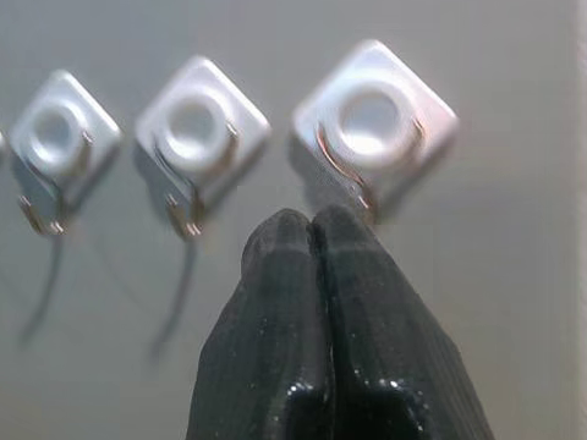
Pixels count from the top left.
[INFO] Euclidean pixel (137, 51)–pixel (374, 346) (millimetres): 171
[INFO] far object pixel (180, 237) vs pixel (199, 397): pixel (180, 237)
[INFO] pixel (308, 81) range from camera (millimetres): 174
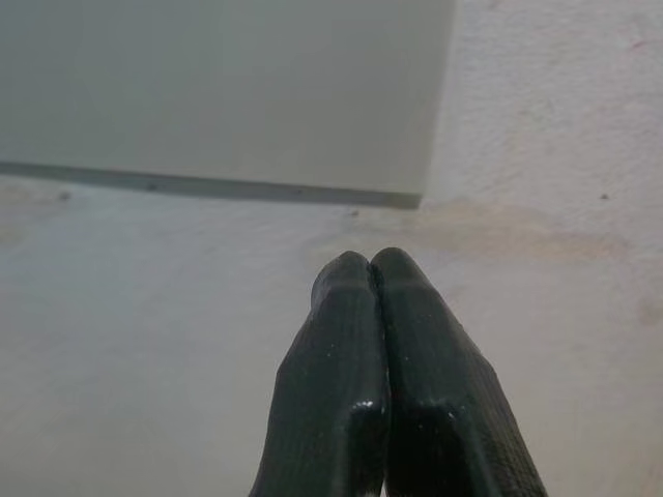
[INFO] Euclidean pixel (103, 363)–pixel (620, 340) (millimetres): 368
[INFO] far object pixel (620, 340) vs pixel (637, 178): pixel (620, 340)
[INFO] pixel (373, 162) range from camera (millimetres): 249
